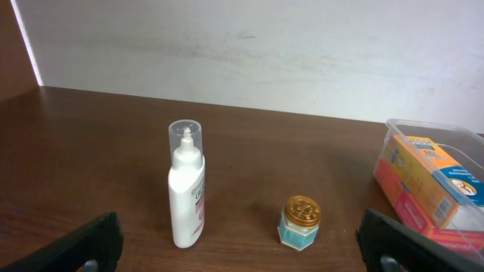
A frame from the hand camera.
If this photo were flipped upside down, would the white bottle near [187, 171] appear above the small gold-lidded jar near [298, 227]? no
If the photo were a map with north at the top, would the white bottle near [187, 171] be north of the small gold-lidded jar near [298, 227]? yes
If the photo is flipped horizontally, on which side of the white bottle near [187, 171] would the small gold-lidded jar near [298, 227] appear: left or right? left
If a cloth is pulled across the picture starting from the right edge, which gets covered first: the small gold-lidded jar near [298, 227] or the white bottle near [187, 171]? the small gold-lidded jar
